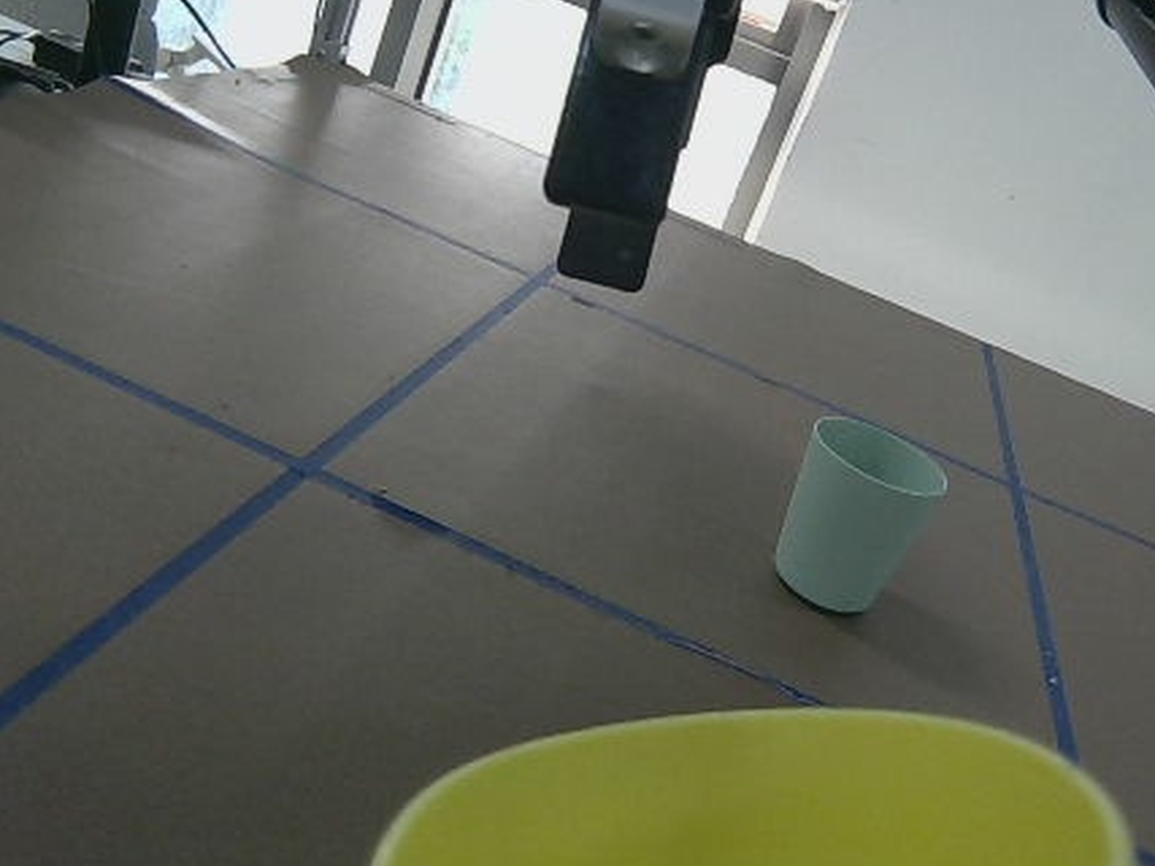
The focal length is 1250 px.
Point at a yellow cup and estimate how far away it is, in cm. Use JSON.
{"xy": [745, 810], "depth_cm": 16.2}
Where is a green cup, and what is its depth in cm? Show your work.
Location: (866, 496)
Endpoints: (809, 601), (892, 434)
Span in pixels = √((892 - 809)² + (601 - 434)²) = 186 px
Actual span ≈ 10.3 cm
Depth = focal length · actual span / span in pixels = 1250 · 10.3 / 186 = 69.2 cm
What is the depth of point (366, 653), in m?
0.50
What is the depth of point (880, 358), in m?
1.14
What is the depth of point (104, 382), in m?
0.62
